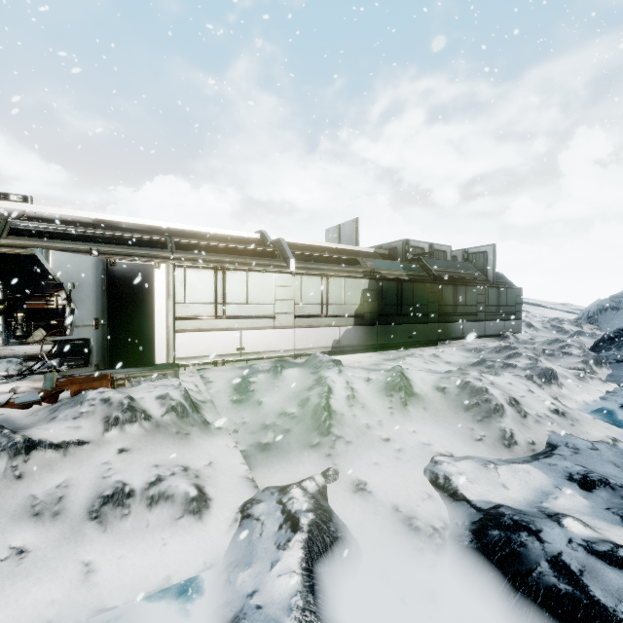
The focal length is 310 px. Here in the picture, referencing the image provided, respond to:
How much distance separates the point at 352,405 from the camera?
21.1 feet

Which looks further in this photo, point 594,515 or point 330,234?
point 330,234

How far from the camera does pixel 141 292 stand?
8.10 metres

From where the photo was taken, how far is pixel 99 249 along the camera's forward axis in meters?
7.95

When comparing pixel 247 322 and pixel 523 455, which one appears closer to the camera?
pixel 523 455

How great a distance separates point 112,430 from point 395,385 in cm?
550

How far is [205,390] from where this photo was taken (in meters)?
7.45

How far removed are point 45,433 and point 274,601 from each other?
149 inches

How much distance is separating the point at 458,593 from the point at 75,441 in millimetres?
5015

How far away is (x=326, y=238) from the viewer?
2161 cm

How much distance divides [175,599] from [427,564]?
2.69 m

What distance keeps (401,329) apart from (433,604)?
10232 millimetres

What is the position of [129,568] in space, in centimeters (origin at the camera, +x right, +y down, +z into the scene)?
(-187, 265, 321)

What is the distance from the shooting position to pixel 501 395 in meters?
7.00

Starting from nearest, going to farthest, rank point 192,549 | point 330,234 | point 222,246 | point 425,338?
point 192,549 → point 222,246 → point 425,338 → point 330,234

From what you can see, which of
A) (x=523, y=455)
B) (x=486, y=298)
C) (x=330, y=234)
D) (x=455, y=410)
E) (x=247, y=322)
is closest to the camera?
(x=523, y=455)

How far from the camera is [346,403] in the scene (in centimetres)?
642

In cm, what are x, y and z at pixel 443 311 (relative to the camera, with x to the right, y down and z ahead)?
(595, 2, 1405)

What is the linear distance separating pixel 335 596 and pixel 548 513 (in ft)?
9.19

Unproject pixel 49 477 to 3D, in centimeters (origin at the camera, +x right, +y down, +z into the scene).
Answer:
(-324, 205, 384)

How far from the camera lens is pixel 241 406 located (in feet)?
21.9

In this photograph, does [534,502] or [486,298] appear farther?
[486,298]

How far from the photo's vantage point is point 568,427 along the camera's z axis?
6.53 meters
